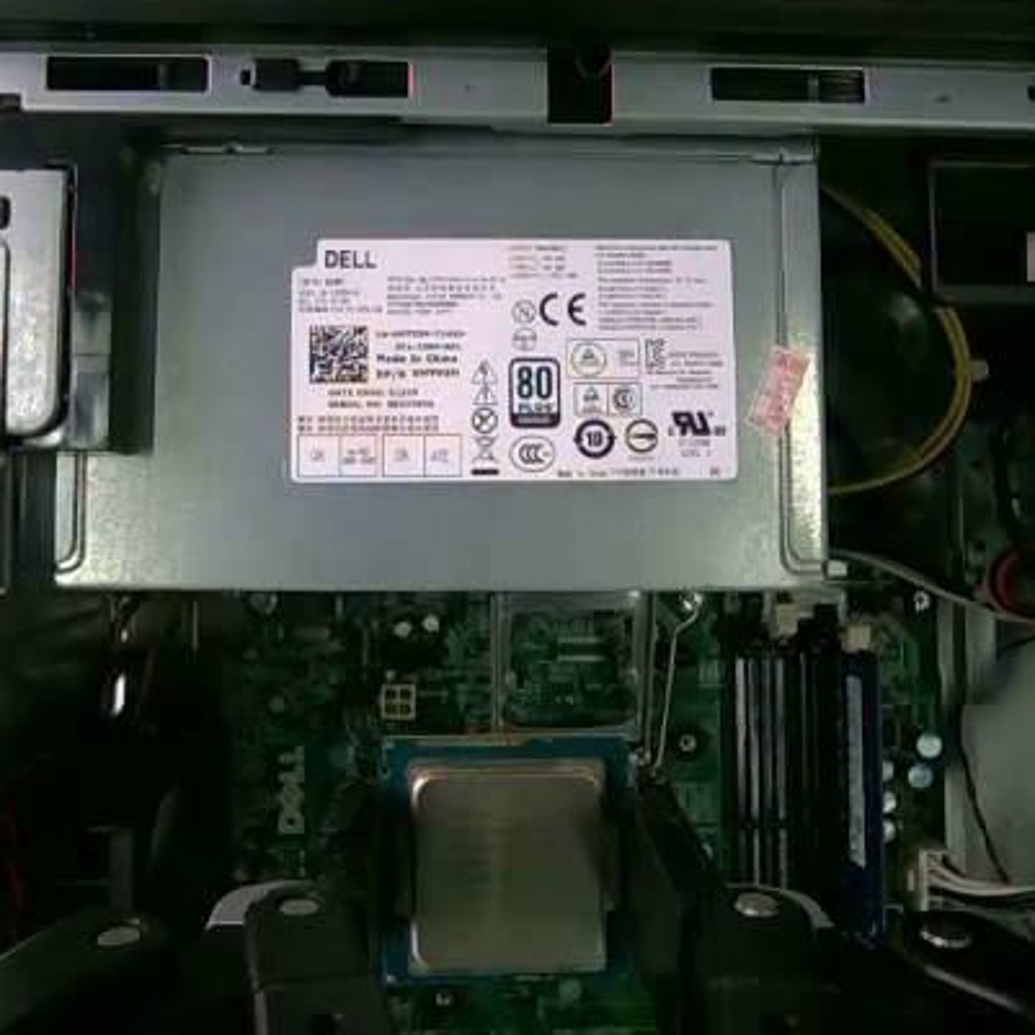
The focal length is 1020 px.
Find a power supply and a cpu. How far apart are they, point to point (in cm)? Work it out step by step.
Power supply: pixel (437, 378), depth ≈ 17.9 cm
Cpu: pixel (509, 863), depth ≈ 15.3 cm
Gap across the image ≈ 7.5 cm
Depth gap = 17.9 - 15.3 = 2.6 cm
Total distance = sqrt(gap across the image^2 + depth gap^2) = sqrt(7.5^2 + 2.6^2) = 7.9 cm
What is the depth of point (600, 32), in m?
0.171
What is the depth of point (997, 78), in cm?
17.7
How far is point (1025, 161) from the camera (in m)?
0.185
